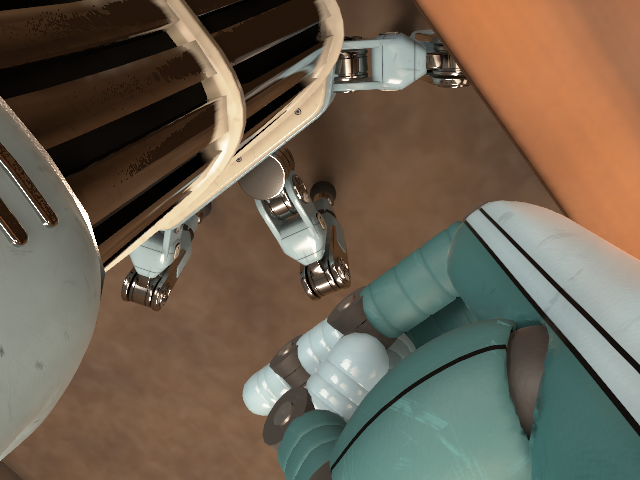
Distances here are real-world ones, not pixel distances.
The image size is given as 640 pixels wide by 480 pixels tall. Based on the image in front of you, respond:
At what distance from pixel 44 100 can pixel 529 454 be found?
27.8 centimetres

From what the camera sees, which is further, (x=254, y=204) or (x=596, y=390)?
(x=254, y=204)

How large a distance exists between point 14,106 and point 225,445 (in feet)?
3.817

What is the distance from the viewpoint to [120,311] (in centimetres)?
118.3

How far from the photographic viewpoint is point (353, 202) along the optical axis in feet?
3.334

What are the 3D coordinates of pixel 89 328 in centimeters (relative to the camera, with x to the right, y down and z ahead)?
(-8.4, 3.2, 20.4)

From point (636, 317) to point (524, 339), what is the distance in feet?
0.051

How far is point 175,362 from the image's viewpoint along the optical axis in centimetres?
121.5

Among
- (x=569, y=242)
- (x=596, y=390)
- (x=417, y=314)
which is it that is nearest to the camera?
(x=596, y=390)

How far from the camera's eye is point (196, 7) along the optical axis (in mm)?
446

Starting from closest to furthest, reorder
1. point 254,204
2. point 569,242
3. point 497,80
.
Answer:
point 569,242
point 497,80
point 254,204

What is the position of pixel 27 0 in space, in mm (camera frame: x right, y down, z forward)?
(-177, -145, 339)

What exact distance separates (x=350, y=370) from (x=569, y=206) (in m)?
0.087

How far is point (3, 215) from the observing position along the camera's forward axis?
6.36 inches

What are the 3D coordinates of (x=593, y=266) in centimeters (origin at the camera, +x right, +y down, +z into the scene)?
(4.0, 0.4, 8.2)

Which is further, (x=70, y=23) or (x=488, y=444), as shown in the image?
(x=70, y=23)

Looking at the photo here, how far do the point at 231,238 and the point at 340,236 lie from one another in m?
0.291

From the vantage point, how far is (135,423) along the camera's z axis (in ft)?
4.265

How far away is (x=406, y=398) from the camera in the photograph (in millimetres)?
81

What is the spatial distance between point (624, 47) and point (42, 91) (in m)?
0.255

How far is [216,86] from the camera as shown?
43.6 centimetres

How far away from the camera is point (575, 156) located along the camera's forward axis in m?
0.156

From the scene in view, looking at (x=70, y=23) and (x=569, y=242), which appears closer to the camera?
(x=569, y=242)
